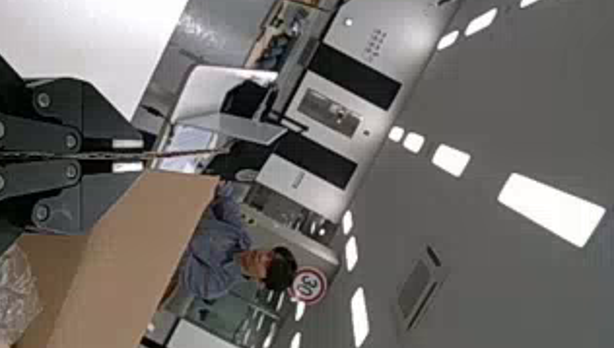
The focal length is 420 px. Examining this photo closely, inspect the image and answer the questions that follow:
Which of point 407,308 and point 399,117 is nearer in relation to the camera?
point 407,308

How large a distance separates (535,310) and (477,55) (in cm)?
460.5

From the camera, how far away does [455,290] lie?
11.791ft

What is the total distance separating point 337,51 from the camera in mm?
9369

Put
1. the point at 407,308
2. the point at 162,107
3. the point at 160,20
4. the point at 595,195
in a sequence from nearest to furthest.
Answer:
the point at 160,20 < the point at 162,107 < the point at 595,195 < the point at 407,308

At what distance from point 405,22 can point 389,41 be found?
20.95 inches

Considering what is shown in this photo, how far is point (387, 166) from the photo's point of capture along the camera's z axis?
27.215 ft

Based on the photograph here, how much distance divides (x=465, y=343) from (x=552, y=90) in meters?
2.262

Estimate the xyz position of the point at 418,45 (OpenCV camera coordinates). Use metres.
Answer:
(2.481, -2.854, 9.174)

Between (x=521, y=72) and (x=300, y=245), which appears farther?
(x=300, y=245)

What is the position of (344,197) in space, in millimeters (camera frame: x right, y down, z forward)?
(898, 541, 9967)

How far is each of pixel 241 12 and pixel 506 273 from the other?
10.006 feet

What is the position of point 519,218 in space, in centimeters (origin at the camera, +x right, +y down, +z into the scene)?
(162.5, 34.0, 319.7)

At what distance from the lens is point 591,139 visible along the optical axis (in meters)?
2.804

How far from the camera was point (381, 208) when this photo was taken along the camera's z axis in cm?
715.9

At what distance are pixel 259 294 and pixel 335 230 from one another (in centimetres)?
241.6

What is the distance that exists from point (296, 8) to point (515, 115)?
111.40 inches

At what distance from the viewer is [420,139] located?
275.06 inches

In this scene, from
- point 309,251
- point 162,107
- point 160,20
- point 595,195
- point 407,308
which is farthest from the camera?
point 309,251

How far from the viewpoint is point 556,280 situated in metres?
2.516

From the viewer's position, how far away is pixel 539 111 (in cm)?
364.5

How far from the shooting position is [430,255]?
441.3cm

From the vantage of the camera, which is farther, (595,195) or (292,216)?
(292,216)
